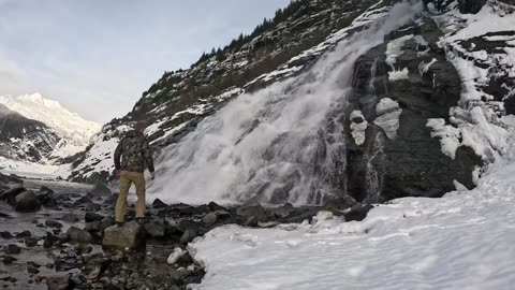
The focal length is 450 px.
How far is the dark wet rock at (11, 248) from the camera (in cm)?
857.8
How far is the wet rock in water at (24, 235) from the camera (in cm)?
1021.1
